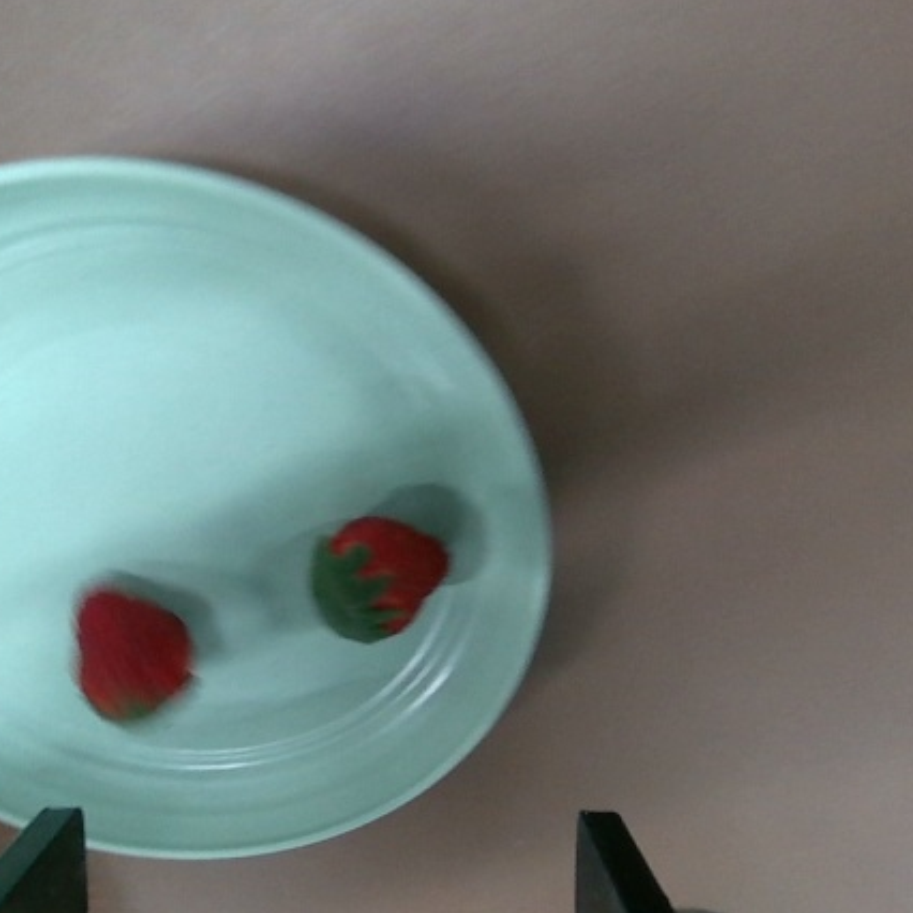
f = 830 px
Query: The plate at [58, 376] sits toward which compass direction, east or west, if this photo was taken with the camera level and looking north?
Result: west
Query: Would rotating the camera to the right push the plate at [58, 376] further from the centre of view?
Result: yes
